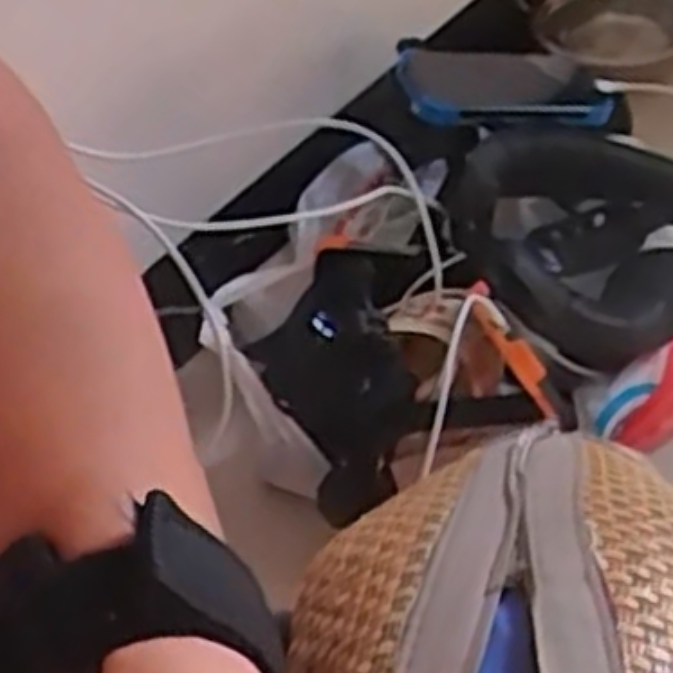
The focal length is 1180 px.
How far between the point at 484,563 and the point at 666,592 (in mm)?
42

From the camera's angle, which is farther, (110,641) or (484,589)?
(484,589)

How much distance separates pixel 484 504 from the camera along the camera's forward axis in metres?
0.308

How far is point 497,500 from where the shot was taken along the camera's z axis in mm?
310

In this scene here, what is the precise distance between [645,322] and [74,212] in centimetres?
57.2

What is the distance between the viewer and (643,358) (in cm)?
75.8

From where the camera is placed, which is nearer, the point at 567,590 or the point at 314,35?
the point at 567,590

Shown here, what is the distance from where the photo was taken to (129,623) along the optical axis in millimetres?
195

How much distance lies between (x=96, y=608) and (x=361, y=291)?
0.501 m

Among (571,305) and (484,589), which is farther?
(571,305)

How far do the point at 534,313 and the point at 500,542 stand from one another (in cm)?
48.9

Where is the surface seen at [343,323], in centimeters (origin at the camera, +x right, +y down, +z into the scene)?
(0.4, -0.7, 69.8)

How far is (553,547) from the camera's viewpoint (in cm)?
28.2

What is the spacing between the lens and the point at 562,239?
86.1cm

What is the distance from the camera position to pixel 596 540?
0.285 metres

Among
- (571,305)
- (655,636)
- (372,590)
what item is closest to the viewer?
(655,636)

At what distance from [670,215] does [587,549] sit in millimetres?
597

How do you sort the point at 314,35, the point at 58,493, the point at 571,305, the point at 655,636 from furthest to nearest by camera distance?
the point at 314,35 → the point at 571,305 → the point at 655,636 → the point at 58,493

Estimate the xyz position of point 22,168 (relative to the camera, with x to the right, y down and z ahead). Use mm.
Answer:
(-69, -37, 261)

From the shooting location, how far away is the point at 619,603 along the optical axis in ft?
0.865

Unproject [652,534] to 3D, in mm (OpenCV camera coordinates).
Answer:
(79, 50, 294)

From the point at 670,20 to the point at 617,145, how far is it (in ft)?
1.214

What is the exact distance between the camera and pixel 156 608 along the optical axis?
19.5cm
